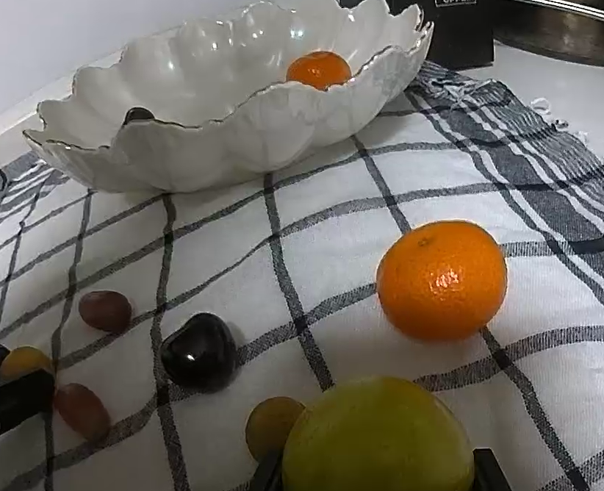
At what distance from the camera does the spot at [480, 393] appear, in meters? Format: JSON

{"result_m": 0.138}

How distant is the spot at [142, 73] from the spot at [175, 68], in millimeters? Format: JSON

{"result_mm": 31}

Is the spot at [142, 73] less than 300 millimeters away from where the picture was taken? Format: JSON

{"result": false}

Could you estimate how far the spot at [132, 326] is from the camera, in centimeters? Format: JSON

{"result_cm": 19.6}

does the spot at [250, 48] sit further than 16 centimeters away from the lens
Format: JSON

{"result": true}

